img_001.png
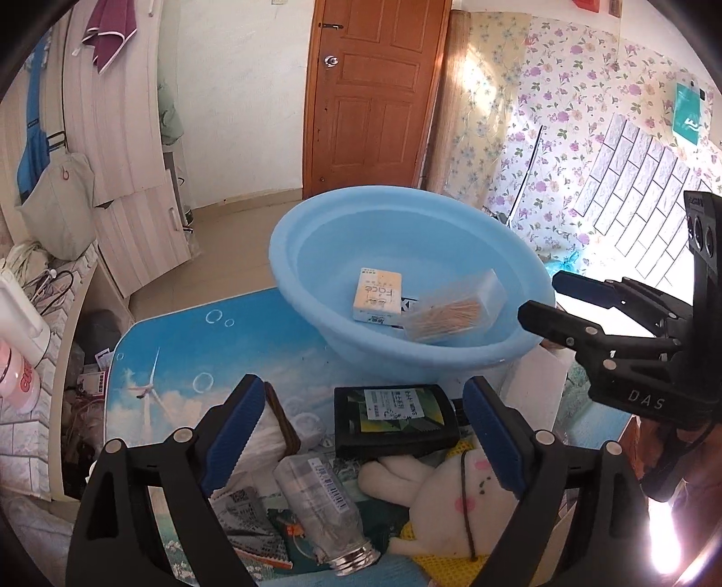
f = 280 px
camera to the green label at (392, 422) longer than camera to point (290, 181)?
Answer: No
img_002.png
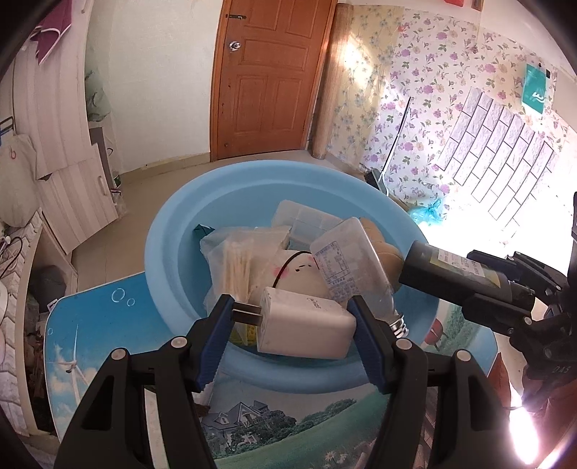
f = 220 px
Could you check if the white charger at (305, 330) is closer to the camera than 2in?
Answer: No
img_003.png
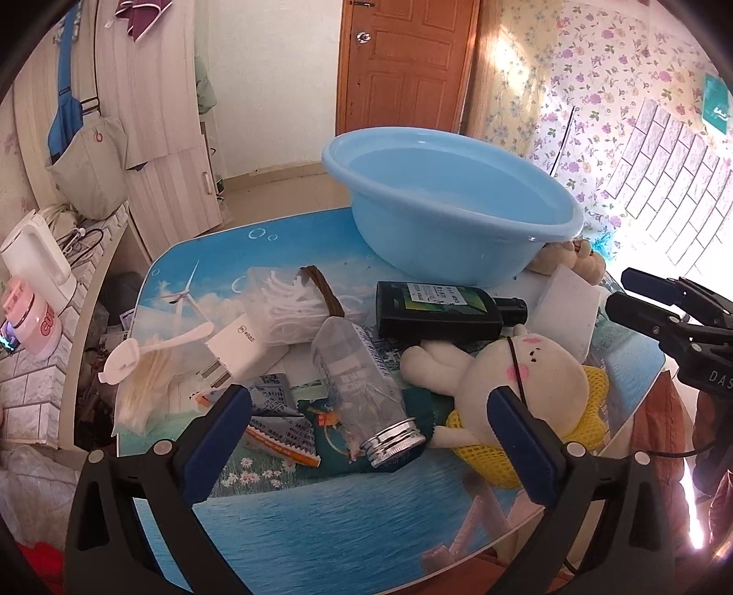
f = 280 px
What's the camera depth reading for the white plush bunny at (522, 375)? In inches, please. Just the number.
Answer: 5.0
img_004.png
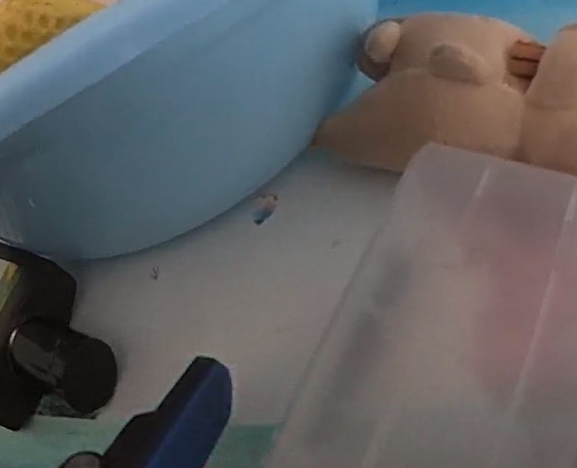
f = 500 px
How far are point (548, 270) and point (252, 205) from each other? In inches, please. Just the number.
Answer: 4.1
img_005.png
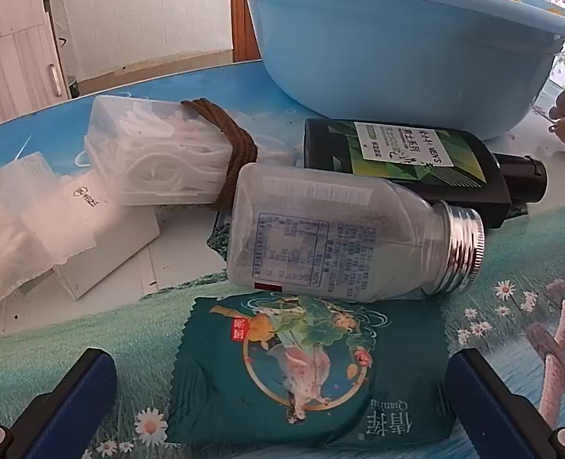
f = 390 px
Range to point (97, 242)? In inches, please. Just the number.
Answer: 5.0
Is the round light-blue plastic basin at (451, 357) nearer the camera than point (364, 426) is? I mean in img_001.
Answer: Yes
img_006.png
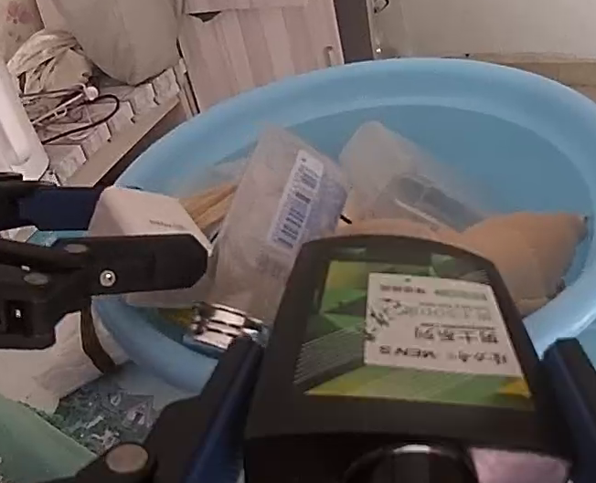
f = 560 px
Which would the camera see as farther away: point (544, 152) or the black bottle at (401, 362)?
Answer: point (544, 152)
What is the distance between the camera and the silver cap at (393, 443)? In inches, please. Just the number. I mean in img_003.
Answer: 4.8
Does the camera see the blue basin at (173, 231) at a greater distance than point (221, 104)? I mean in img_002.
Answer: No
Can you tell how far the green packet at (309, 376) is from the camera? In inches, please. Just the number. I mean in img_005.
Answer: 4.1
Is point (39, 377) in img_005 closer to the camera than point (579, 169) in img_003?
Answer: Yes
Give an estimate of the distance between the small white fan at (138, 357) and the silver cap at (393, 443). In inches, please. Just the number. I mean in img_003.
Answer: 6.4
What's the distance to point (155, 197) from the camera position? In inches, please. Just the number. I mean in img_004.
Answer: 5.5
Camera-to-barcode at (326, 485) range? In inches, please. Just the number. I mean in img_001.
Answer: 5.4
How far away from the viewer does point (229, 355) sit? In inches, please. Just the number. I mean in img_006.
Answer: 4.4
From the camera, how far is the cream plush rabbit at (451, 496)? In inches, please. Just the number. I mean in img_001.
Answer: 4.9
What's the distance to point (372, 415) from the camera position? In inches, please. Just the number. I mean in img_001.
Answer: 7.3
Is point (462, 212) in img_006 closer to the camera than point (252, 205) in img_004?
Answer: No
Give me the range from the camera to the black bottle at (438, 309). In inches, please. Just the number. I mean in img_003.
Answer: 7.4
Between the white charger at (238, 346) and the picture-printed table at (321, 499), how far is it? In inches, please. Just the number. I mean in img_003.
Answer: 4.2
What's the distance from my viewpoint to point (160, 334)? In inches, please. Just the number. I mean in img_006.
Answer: 7.4
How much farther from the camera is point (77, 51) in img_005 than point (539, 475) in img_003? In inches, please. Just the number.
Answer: 49.9
